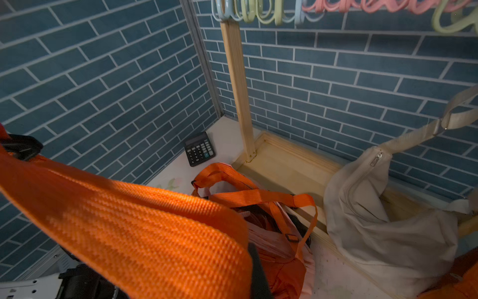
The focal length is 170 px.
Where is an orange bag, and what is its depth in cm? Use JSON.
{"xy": [286, 257], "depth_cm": 32.6}
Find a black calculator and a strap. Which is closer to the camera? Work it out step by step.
Black calculator: pixel (198, 146), depth ~ 76.8 cm
Strap: pixel (417, 137), depth ~ 30.3 cm
Depths: 30.3 < 76.8
Closer to the camera: strap
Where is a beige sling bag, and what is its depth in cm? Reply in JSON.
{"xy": [404, 251], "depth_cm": 31.2}
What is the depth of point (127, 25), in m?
0.529
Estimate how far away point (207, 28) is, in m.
0.661
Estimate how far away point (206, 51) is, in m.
0.744
